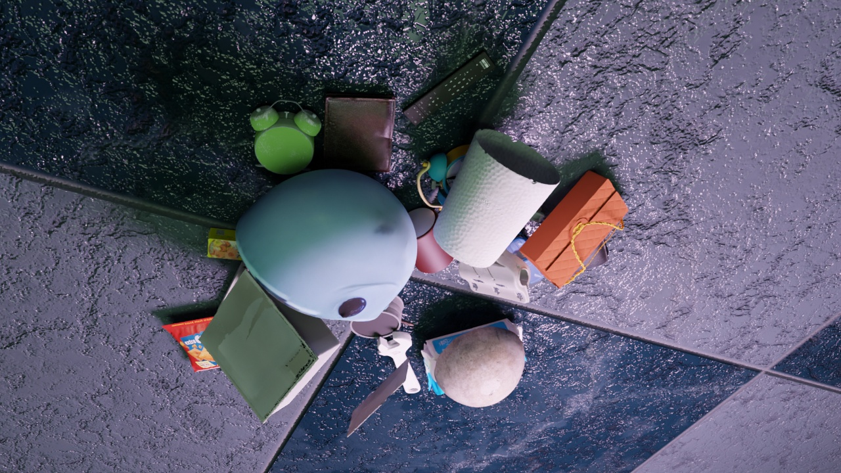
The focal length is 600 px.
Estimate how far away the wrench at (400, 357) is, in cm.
119.1
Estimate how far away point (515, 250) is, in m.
1.028
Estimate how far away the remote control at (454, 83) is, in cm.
83.4
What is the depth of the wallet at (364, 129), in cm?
85.4
